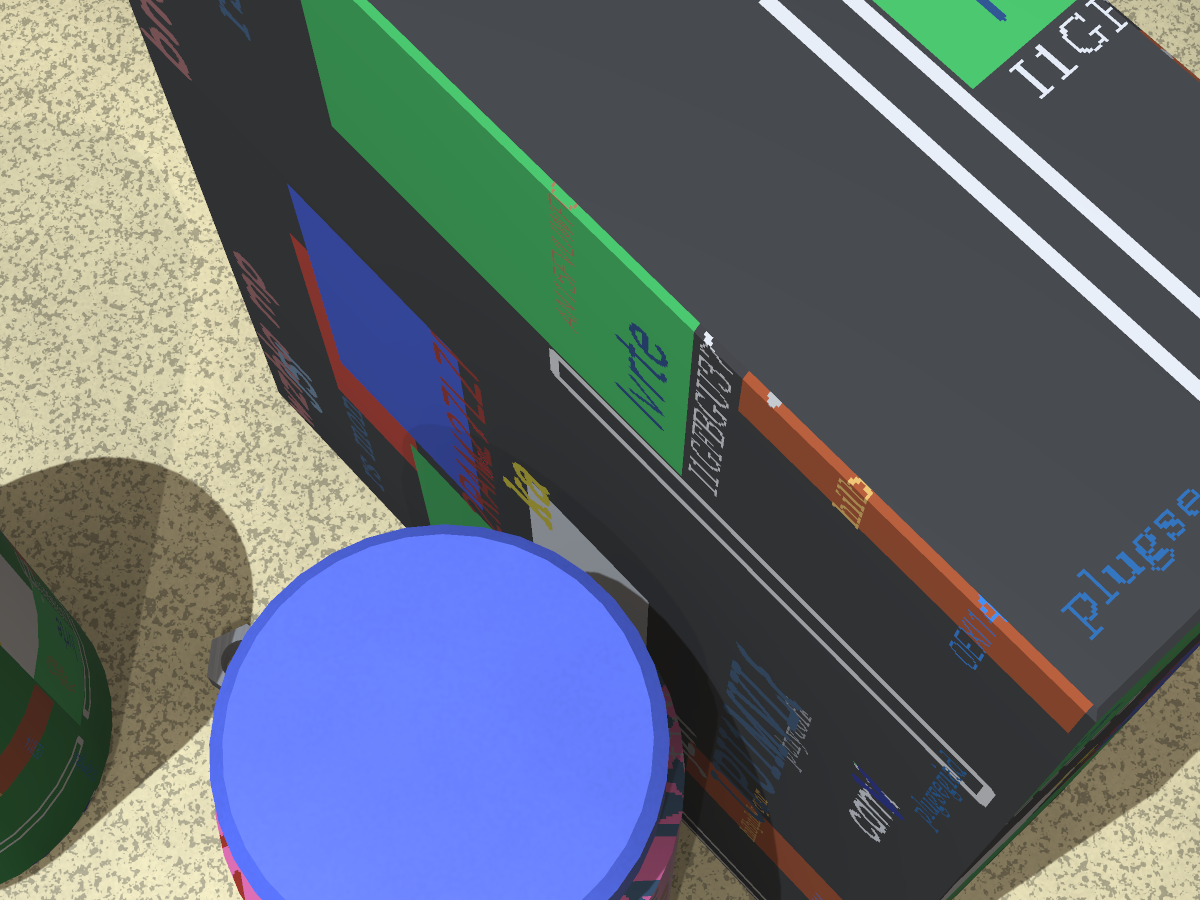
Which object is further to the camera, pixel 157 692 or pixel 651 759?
pixel 157 692

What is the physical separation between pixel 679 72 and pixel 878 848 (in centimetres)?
12.6

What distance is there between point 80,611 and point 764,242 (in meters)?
0.254

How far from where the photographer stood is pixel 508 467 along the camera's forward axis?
12.55 inches

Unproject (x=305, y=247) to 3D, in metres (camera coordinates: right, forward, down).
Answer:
(-0.045, 0.326, -0.031)

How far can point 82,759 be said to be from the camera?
39.7 centimetres

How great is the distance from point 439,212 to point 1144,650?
0.100 metres

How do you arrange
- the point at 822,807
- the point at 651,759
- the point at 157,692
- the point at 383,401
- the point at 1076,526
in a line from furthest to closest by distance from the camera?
the point at 157,692 → the point at 383,401 → the point at 822,807 → the point at 651,759 → the point at 1076,526

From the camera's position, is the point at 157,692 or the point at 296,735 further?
the point at 157,692

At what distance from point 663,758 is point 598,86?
0.296 ft

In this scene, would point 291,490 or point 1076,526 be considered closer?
point 1076,526

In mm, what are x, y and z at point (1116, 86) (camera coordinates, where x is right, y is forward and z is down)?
(53, 219, -37)

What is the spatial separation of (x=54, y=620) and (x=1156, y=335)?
9.07 inches

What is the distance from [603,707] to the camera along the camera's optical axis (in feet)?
0.882

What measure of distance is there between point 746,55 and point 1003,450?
0.049 meters

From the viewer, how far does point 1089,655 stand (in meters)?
0.198

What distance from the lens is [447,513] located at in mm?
385

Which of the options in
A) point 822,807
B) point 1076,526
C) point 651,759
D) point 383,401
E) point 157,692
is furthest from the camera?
point 157,692

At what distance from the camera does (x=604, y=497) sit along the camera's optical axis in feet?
0.934

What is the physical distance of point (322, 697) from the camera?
269 millimetres

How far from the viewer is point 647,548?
285 mm

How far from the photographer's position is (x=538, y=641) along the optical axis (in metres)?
0.272

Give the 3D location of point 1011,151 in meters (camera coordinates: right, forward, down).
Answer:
(0.041, 0.216, -0.030)
